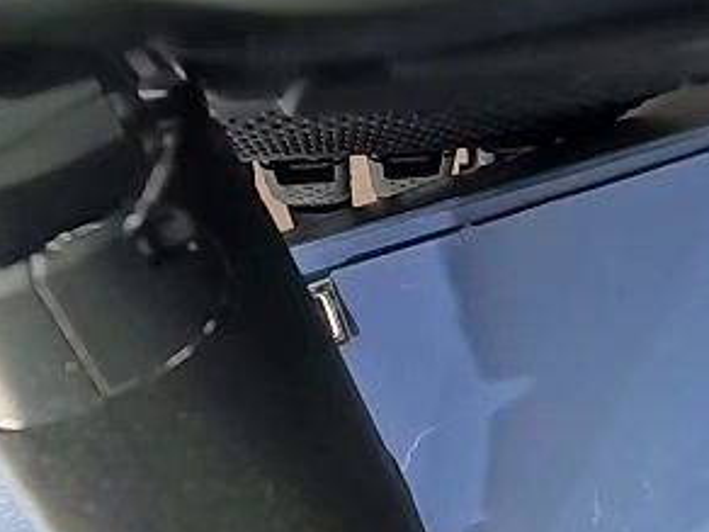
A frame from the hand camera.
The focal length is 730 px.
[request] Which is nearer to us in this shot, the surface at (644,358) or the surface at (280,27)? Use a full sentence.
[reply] Comparing the surface at (644,358) and the surface at (280,27), the smaller distance from the camera belongs to the surface at (280,27).
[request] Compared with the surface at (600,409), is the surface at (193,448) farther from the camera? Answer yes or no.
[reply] no
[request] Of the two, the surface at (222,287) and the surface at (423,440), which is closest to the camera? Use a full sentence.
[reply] Weighing the surface at (222,287) against the surface at (423,440) for camera distance, the nearer is the surface at (222,287).
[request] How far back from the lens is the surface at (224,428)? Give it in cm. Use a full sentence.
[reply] The depth of the surface at (224,428) is 6.3 cm.
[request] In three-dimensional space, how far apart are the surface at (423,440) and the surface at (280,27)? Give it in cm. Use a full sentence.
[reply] The surface at (423,440) and the surface at (280,27) sit about 8.7 cm from each other.
